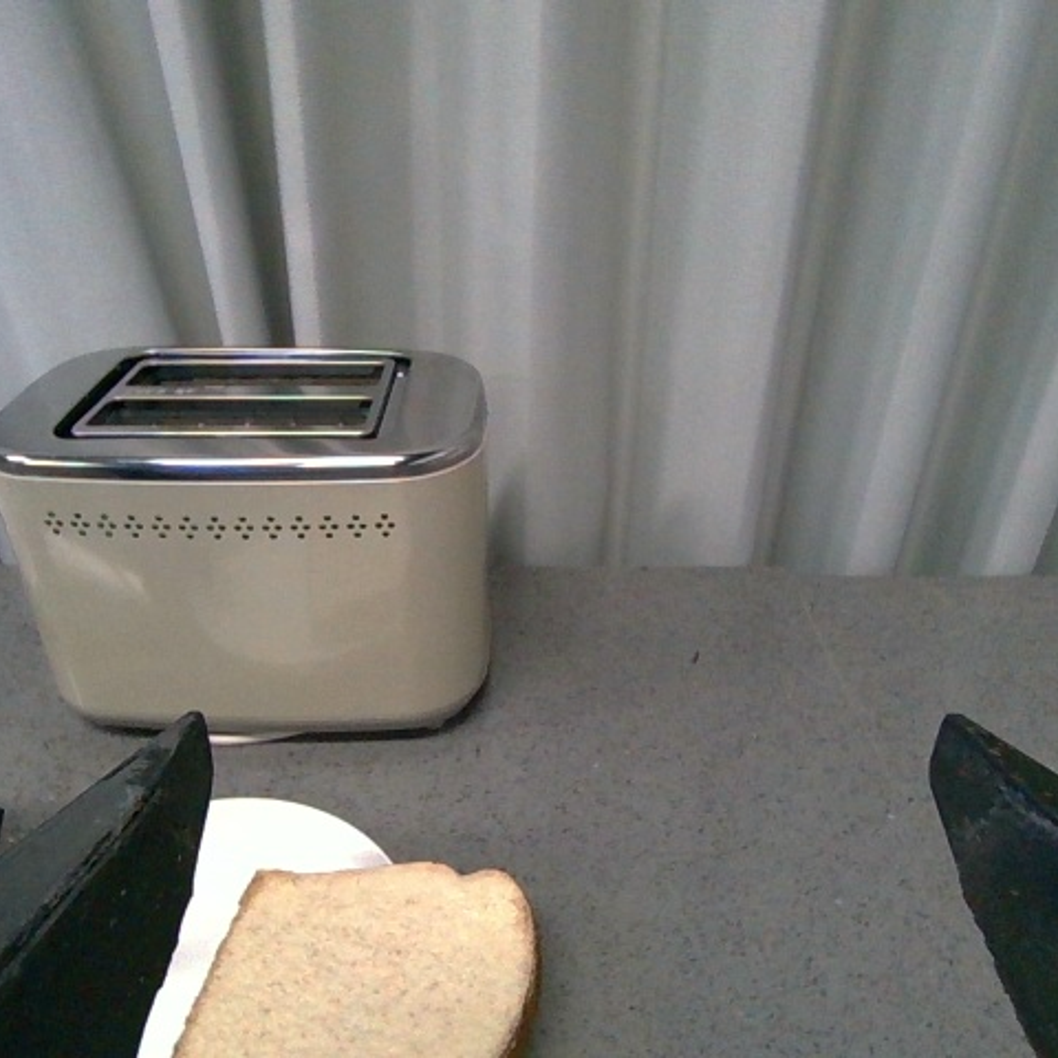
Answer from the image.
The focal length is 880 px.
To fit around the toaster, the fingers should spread 236 mm.
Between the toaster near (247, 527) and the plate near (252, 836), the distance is 152 mm.
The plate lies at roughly 431 mm from the camera.
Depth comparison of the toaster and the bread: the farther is the toaster.
